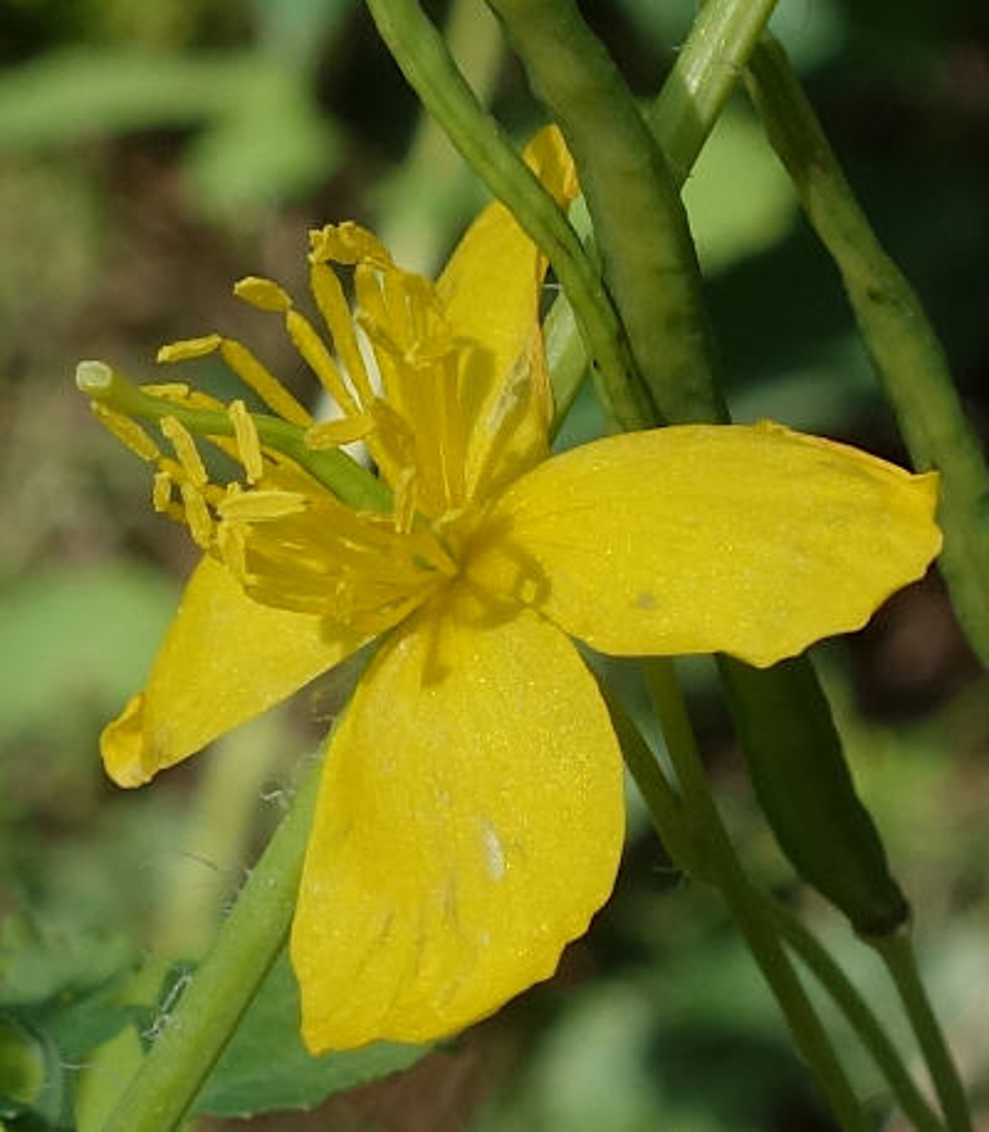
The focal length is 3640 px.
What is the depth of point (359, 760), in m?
0.09
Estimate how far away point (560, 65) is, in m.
0.08
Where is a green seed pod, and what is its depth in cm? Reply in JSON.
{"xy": [812, 792], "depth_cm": 9.0}
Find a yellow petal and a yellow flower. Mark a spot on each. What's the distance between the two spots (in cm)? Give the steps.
Yellow petal: pixel (708, 540), depth ≈ 8.6 cm
Yellow flower: pixel (475, 609), depth ≈ 9.1 cm
Difference in the image plane ≈ 0.6 cm
Depth difference = 9.1 - 8.6 = 0.5 cm
Distance = √(difference in the image plane² + depth difference²) = √(0.6² + 0.5²) = 0.8 cm
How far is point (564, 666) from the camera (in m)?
0.09
